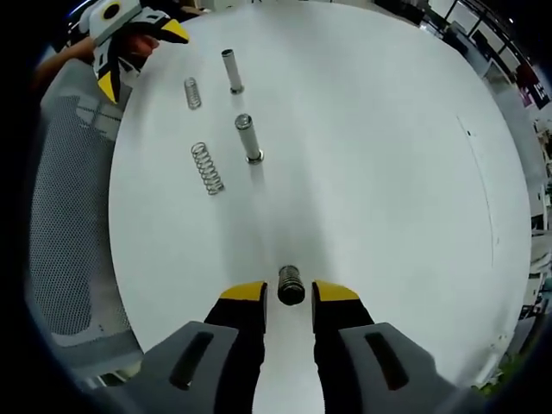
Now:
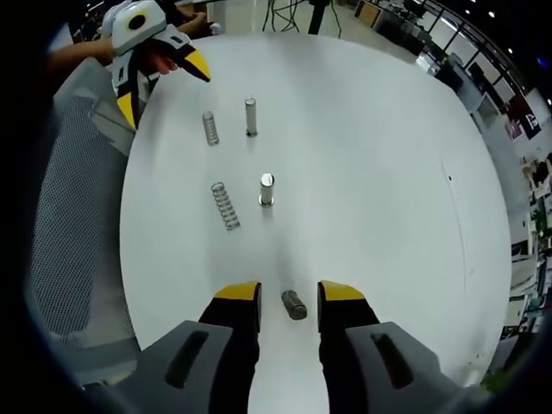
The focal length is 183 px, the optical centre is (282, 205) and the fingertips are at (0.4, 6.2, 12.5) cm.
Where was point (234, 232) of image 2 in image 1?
[217, 196]
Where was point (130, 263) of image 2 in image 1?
[122, 254]
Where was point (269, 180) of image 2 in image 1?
[245, 121]
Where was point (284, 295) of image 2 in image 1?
[281, 271]
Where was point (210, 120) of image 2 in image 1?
[192, 86]
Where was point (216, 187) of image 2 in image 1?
[197, 148]
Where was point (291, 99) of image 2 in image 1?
[282, 56]
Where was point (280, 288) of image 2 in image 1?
[277, 263]
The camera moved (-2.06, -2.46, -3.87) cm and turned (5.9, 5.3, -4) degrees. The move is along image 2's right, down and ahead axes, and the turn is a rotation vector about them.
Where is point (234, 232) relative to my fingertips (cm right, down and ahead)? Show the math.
Match in image 1: (217, 196)
Lens distortion: small
Corrected for the turn = (217, 196) rotated by (-5.9, -5.3, 4) degrees = (197, 210)
Parallax in x = 197 - 234 = -37 px
Pixels from centre = 197 - 282 = -85 px
Depth = (focal length * move right - pixels from centre * move ahead) / parallax = (183 * (-2.06) - (-85) * (-3.87)) / (-37) = (-376.98 - 328.95) / (-37) = -705.93 / (-37) = 19.1 cm
Right of the camera ≈ -5.2 cm
Down from the camera ≈ 2.9 cm
Offset = (right, down, depth) - fingertips = (-5.2, 2.9, 19.1) - (0.4, 6.2, 12.5) = (-5.6, -3.3, 6.6) cm
Between the fingers? no
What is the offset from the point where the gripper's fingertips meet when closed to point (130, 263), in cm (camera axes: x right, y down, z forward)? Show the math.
Match in image 1: (122, 254)
Lens distortion: too large to triangulate
Depth ≈ 16.2 cm
Right of the camera ≈ -19.2 cm
Down from the camera ≈ 7.3 cm
Offset = (right, down, depth) - fingertips = (-19.2, 7.3, 16.2) - (0.4, 6.2, 12.5) = (-19.6, 1.1, 3.7) cm
Between the fingers? no
